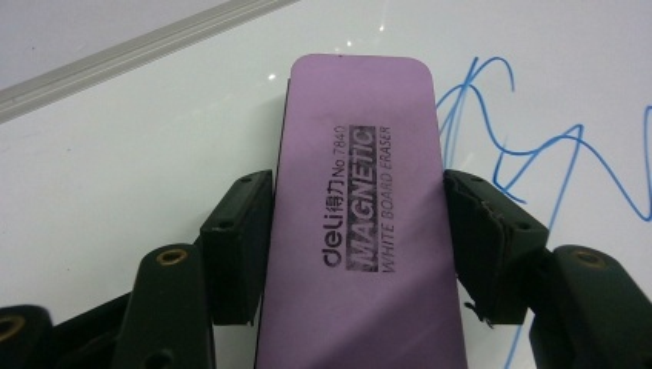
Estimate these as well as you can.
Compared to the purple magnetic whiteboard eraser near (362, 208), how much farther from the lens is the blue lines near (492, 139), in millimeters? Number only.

54

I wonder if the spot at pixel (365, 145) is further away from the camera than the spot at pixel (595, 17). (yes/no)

No

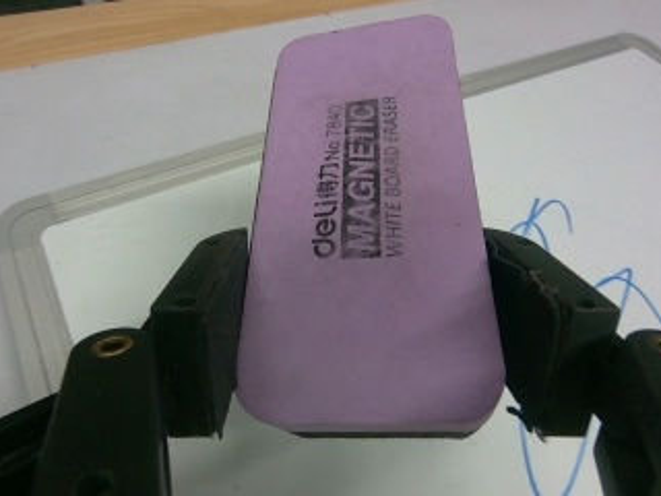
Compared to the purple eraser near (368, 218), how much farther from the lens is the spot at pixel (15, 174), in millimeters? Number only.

120

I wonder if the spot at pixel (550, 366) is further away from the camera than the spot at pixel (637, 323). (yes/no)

No

